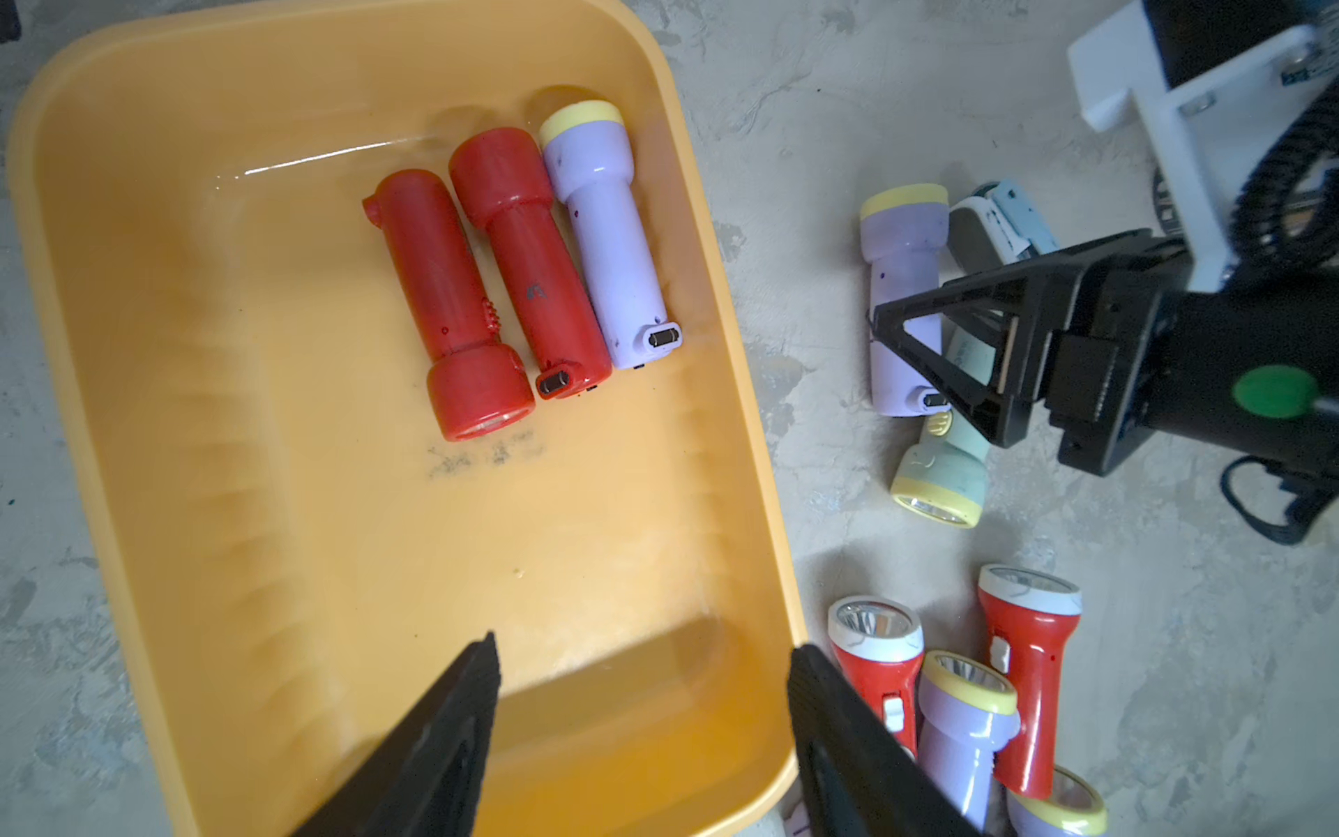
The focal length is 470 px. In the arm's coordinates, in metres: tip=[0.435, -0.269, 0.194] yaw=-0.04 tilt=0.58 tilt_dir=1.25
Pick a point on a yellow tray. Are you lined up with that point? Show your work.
Yellow tray: at (326, 508)
Spot straight below the gripper: (597, 532)
Gap right in the image ≈ -0.137 m
Gap up in the image ≈ 0.016 m
Image right, in the arm's axes = (cos(yaw), sin(yaw)) = (cos(-0.04), sin(-0.04)) = (0.999, -0.040)
Image up, in the arm's axes = (-sin(yaw), cos(yaw)) = (0.040, 0.999)
Move = gap right · image right + gap up · image up = -0.137 · (0.999, -0.040) + 0.016 · (0.040, 0.999) = (-0.136, 0.021) m
New position = tip + move = (0.435, -0.269) + (-0.136, 0.021) = (0.299, -0.248) m
Length of the move = √((-0.136)² + 0.021²) = 0.138 m
Lined up (within 0.02 m)? 0.138 ≥ 0.02, so no
